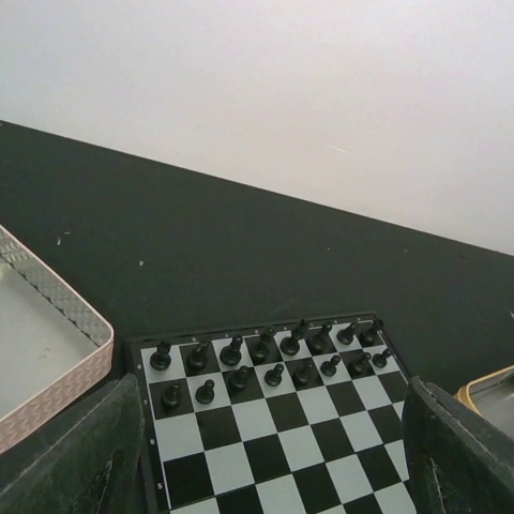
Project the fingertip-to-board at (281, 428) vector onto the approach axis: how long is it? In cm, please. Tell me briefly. Estimated 18.2 cm.
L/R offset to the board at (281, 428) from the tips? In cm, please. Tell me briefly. It's 0.5 cm to the right.
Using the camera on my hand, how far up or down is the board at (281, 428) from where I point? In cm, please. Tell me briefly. Estimate: 20.7 cm down.
